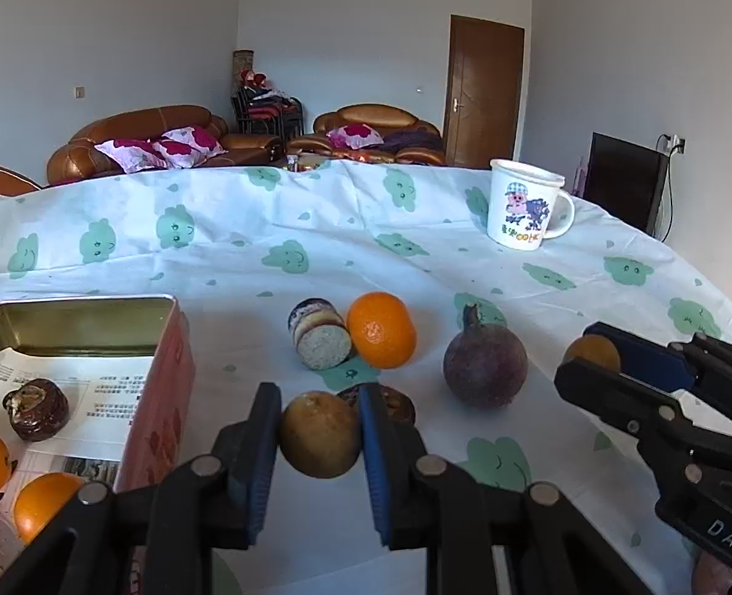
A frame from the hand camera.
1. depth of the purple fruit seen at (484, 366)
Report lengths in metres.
The camera is 0.188 m from the purple fruit seen at (484, 366).
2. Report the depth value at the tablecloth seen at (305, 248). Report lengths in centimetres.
Maybe 37.0 cm.
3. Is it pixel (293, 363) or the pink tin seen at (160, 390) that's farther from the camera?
I'd go with pixel (293, 363).
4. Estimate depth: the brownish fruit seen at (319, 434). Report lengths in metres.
About 0.098 m from the camera.
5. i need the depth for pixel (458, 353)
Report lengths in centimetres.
It's roughly 19.9 cm from the lens.
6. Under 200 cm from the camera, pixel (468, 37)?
No.
